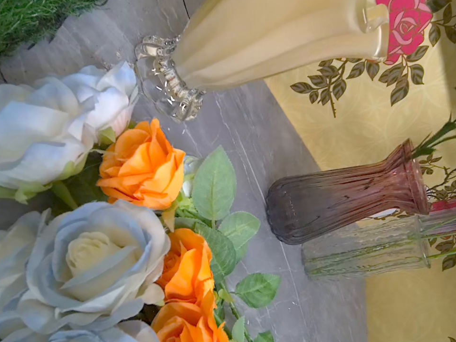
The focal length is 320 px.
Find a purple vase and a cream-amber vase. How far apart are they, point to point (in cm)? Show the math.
Purple vase: pixel (318, 202), depth ≈ 46.4 cm
Cream-amber vase: pixel (289, 12), depth ≈ 24.7 cm
Gap across the image ≈ 14.6 cm
Depth gap = 46.4 - 24.7 = 21.7 cm
Straight-line distance = √(gap across the image² + depth gap²) = √(14.6² + 21.7²) = 26.2 cm
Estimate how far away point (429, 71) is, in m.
0.585
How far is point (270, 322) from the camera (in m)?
0.444
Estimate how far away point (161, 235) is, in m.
0.184
